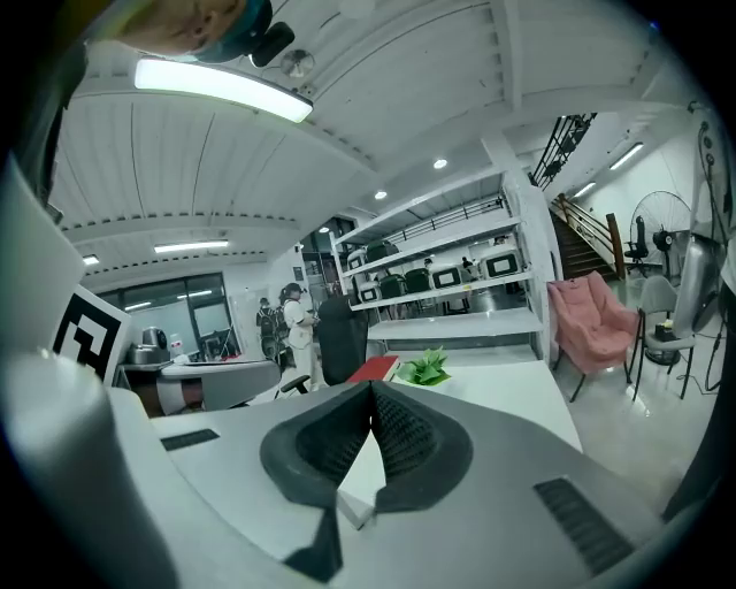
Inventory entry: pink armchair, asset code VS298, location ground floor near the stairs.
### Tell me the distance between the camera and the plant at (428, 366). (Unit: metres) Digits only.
0.49

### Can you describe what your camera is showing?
A fisheye view past your gripper's dark jaws shows a bright indoor room with a green plant on a white surface, white shelving, a pink armchair, a staircase and people in the background.

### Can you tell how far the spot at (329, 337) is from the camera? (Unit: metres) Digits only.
1.29

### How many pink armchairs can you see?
There is one pink armchair.

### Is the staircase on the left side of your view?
No, it's on the right.

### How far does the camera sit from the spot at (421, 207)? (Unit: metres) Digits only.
1.61

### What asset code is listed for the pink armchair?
VS298

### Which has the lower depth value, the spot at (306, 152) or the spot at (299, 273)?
spot at (306, 152)

